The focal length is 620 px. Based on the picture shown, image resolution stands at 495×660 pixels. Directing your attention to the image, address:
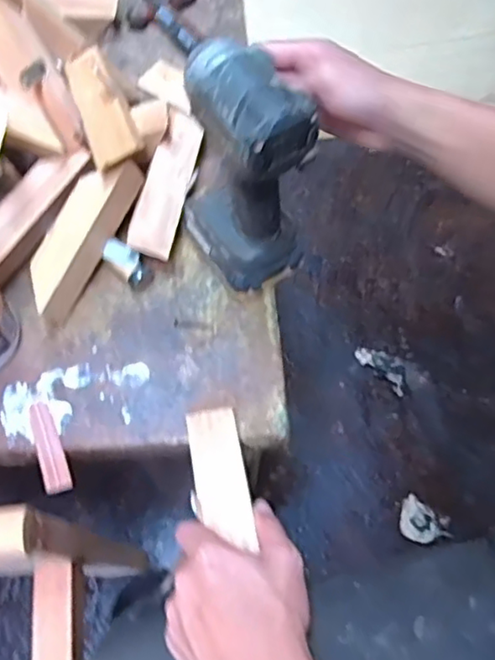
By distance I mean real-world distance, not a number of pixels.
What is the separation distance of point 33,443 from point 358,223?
87.1 centimetres

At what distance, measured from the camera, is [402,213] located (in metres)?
1.239

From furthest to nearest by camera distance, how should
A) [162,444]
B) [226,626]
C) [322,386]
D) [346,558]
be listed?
[322,386] → [346,558] → [162,444] → [226,626]

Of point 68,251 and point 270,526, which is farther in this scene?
point 68,251

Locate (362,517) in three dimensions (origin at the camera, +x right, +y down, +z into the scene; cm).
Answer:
(17.8, 29.4, 102.2)

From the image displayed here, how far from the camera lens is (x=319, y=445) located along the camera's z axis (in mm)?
1060

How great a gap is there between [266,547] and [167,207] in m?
0.313

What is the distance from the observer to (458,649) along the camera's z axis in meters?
0.422

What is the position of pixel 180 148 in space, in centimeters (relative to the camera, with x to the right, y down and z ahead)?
(-6.9, -18.6, 61.9)

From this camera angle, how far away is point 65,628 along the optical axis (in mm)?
555

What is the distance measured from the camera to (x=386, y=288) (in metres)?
1.174

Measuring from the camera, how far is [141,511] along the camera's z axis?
1.050 metres

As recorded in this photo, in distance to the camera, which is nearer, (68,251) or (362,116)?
(362,116)

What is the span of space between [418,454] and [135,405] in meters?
0.654

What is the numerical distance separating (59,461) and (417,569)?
29.4 cm

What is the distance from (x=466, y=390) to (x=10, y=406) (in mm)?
821

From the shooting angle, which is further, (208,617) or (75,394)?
(75,394)

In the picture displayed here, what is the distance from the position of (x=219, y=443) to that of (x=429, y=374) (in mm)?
698

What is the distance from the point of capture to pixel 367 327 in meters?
1.145

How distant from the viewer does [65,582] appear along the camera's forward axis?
0.567m

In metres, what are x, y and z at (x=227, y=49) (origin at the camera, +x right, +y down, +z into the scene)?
(-0.014, -0.192, 0.411)

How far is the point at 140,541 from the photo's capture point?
3.375 feet

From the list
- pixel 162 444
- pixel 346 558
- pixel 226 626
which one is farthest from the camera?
pixel 346 558
